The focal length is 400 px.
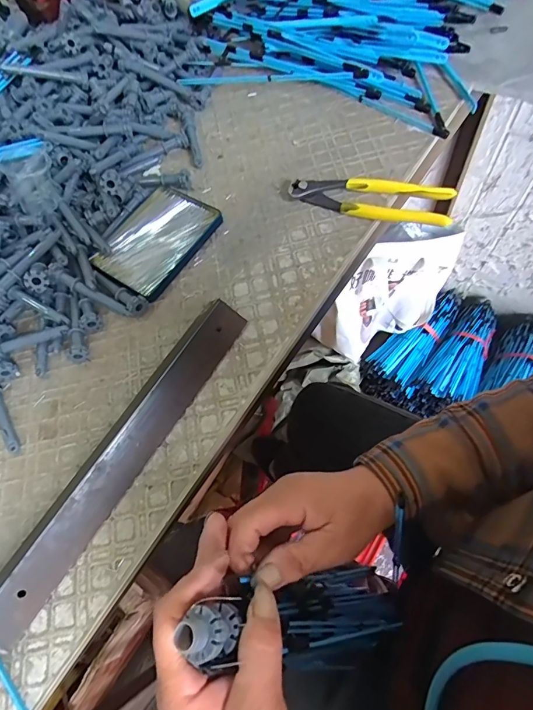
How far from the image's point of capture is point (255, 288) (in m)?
0.402

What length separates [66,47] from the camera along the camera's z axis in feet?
1.597

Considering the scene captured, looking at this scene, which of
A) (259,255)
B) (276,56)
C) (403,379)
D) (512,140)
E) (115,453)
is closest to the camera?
(115,453)

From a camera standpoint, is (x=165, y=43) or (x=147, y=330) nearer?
(x=147, y=330)

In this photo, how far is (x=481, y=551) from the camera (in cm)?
27.4

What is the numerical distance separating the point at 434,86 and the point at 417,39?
5.5 cm

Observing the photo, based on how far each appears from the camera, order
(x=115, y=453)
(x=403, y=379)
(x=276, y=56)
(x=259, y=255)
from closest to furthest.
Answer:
(x=115, y=453), (x=259, y=255), (x=276, y=56), (x=403, y=379)

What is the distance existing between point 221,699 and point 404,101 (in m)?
0.566

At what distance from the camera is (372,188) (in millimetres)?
418

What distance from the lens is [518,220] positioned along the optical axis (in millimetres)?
768

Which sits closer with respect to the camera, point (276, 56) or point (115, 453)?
point (115, 453)

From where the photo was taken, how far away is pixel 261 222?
1.434 ft

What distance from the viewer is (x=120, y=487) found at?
334 millimetres

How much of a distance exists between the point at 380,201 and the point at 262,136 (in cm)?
17.4

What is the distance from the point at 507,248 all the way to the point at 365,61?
0.539 m

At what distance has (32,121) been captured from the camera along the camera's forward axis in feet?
1.529

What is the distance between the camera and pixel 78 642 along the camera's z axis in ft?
0.976

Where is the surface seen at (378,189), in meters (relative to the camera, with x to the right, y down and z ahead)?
(0.117, -0.173, 0.418)

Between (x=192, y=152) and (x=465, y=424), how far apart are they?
0.425m

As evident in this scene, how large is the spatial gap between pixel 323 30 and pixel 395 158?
219 millimetres

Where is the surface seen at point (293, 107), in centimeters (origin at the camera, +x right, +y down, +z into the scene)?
(3.3, -31.0, 50.1)

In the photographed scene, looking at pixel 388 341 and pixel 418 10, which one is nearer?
pixel 418 10

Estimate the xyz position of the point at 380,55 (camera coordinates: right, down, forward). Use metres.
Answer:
(0.133, -0.351, 0.468)
